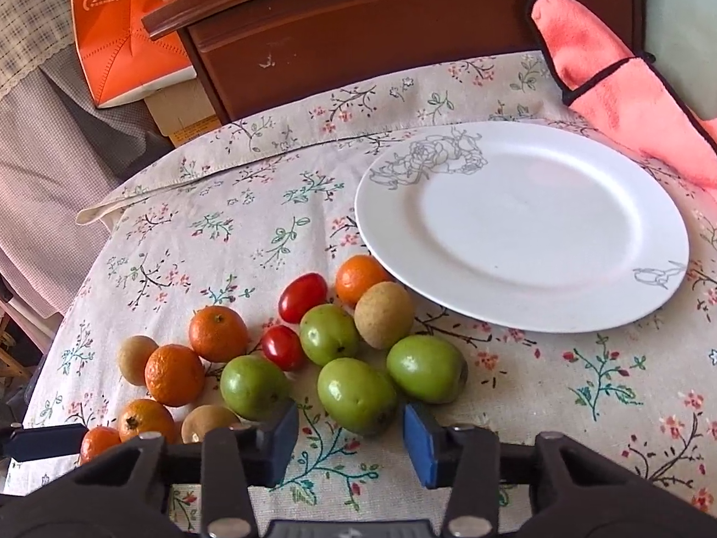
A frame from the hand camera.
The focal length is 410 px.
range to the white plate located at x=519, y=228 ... 0.215m
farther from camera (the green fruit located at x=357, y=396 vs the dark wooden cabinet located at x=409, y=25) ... The dark wooden cabinet
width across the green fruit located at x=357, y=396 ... 0.035m
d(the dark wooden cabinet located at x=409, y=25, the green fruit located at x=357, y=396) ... 0.322m
